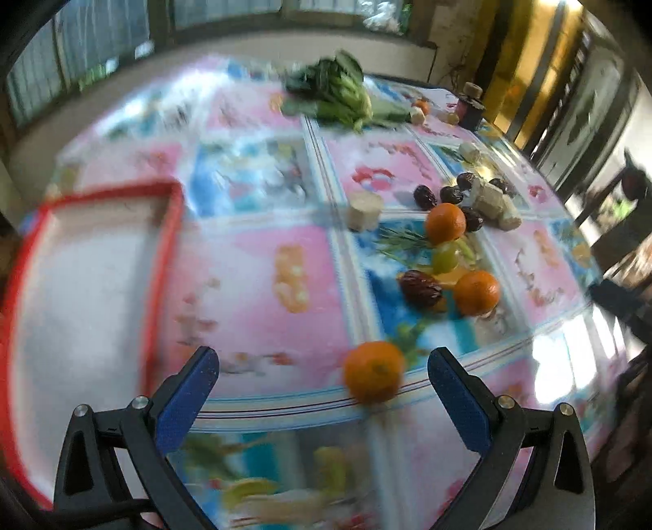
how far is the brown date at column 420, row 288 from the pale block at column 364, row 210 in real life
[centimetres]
The 3D distance between the pale block and the brown date comes to 6.5 centimetres.
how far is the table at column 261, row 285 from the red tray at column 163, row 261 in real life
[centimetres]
The 3D distance between the red tray and the table comes to 6.7 centimetres.
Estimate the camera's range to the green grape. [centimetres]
The green grape sits 16.2 centimetres from the camera.
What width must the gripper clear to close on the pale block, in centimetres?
A gripper closing on the pale block needs an opening of about 2.5 centimetres.
